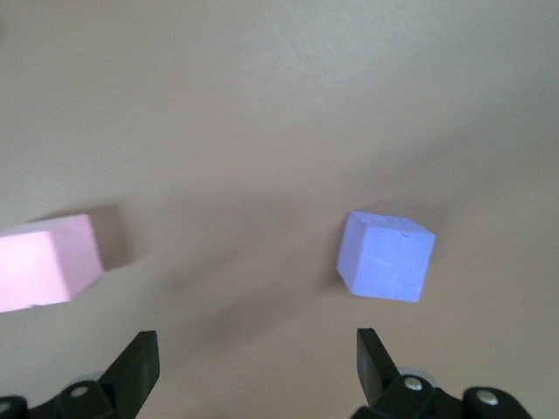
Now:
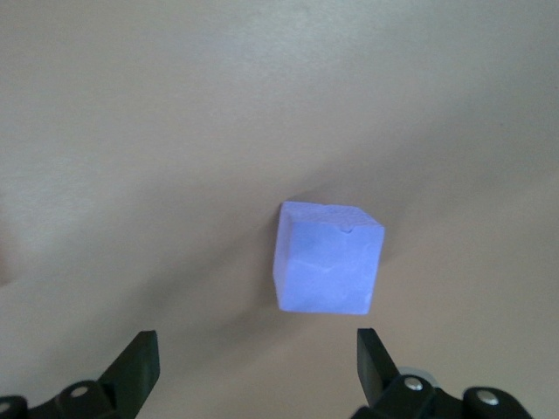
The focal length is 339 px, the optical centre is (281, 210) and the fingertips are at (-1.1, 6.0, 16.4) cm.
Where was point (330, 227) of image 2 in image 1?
[394, 232]
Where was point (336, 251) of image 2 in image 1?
[398, 251]
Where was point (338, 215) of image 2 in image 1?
[397, 224]
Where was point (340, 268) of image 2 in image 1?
[399, 264]
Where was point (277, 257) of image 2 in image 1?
[342, 253]
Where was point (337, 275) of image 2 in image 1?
[397, 269]
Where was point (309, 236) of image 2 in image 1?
[378, 238]
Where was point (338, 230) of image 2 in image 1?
[400, 235]
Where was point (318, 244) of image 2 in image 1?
[384, 245]
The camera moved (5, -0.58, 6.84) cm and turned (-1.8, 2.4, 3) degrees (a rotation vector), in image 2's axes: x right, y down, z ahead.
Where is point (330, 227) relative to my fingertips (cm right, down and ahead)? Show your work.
Match in image 1: (394, 232)
Lens distortion: small
Corrected for the turn = (394, 232) rotated by (1.8, -2.4, -3) degrees = (379, 216)
Disparity in x = 379 - 330 = 49 px
Pixels from centre = 379 - 281 = 98 px
Depth = (focal length × move right - pixels from centre × move ahead) / disparity = (339 × 5 - 98 × 6.84) / 49 = (1695 - 670.32) / 49 = 1024.68 / 49 = 20.9 cm
Right of the camera = (x - centre x) × depth / focal length = (330 - 281) × 20.9 / 339 = 3.0 cm
Down from the camera = (y - centre y) × depth / focal length = (227 - 210) × 20.9 / 339 = 1.0 cm
From the fingertips = (right, down, depth) - fingertips = (3.0, 1.0, 20.9) - (-1.1, 6.0, 16.4) = (4.1, -5.0, 4.5) cm
Would the fingertips close on that exact spot? no
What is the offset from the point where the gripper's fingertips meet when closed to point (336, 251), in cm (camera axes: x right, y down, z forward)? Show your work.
Match in image 1: (398, 251)
Lens distortion: small
Corrected for the turn = (398, 251) rotated by (1.8, -2.4, -3) degrees = (384, 234)
Disparity in x = 384 - 336 = 48 px
Pixels from centre = 384 - 281 = 103 px
Depth = (focal length × move right - pixels from centre × move ahead) / disparity = (339 × 5 - 103 × 6.84) / 48 = (1695 - 704.52) / 48 = 990.48 / 48 = 20.6 cm
Right of the camera = (x - centre x) × depth / focal length = (336 - 281) × 20.6 / 339 = 3.3 cm
Down from the camera = (y - centre y) × depth / focal length = (251 - 210) × 20.6 / 339 = 2.5 cm
From the fingertips = (right, down, depth) - fingertips = (3.3, 2.5, 20.6) - (-1.1, 6.0, 16.4) = (4.4, -3.5, 4.2) cm
Would the fingertips close on that exact spot? no
